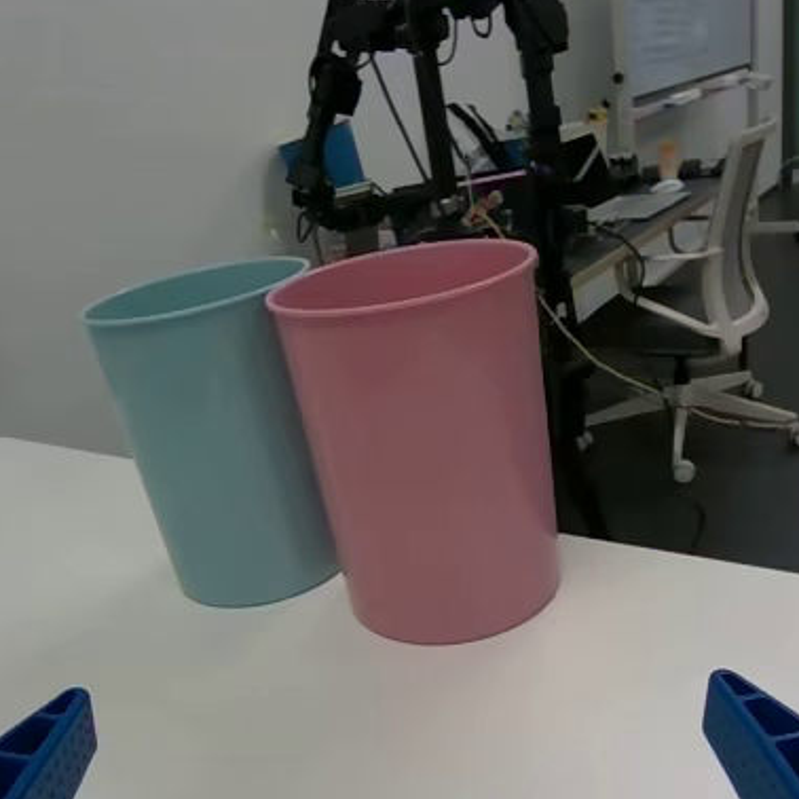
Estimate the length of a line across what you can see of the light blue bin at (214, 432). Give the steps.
True span: about 26.4 cm
Edge pixels: (193, 271), (235, 607)
Span in the image = sqrt((235 - 193)^2 + (607 - 271)^2) = 339 px
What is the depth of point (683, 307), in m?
2.425
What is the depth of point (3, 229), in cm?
159.0
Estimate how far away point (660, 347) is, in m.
2.337
